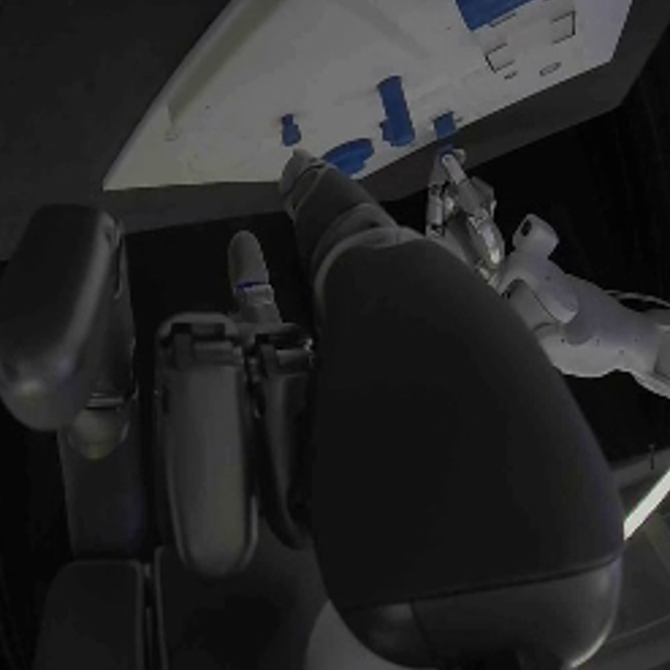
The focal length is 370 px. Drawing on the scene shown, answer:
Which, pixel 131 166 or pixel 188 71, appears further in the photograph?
pixel 131 166

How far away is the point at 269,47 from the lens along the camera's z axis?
0.499 ft

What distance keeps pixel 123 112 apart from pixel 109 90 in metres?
0.024

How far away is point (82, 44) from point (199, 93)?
0.211ft

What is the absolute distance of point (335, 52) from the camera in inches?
6.91

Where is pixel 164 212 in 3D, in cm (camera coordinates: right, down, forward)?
(-19.6, -10.8, 38.0)

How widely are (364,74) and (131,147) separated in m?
0.165

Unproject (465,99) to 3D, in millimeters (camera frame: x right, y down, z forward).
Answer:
(135, -193, 328)

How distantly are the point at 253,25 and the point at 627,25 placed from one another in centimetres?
35.0

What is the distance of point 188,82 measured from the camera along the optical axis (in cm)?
17.0

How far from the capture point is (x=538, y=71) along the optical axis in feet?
0.941

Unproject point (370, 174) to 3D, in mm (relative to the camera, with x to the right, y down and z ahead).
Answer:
(57, -206, 562)

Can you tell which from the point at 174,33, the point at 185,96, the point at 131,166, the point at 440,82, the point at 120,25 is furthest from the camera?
the point at 440,82

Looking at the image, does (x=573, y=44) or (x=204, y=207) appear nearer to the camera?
(x=573, y=44)

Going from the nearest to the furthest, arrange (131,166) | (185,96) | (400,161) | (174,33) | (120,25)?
(120,25) < (174,33) < (185,96) < (131,166) < (400,161)

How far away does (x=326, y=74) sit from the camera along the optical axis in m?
0.196

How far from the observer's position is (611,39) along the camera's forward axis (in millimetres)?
248

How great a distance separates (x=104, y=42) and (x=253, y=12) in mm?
73

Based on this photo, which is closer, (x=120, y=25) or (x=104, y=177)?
(x=120, y=25)

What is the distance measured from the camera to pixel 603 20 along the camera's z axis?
21.2 cm

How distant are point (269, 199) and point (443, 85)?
28.3 centimetres

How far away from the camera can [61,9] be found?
0.099 m

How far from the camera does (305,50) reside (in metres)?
0.165
